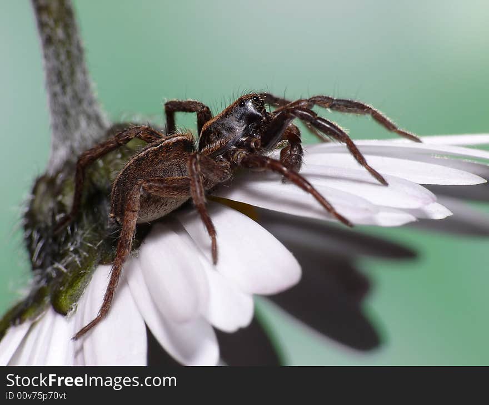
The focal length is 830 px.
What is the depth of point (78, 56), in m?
0.05
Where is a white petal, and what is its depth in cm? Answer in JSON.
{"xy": [305, 202], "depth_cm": 3.8}
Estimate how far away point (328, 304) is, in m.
0.04
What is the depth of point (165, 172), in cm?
4.1
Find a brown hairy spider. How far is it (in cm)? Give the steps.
Position in the image: (211, 162)
Edge pixels: (58, 223), (364, 104)
Apparent span = √((364 - 58)² + (223 - 104)²) = 328 px
Actual span ≈ 1.6 cm
Depth = focal length · actual span / apparent span = 830 · 1.6 / 328 = 4.0 cm
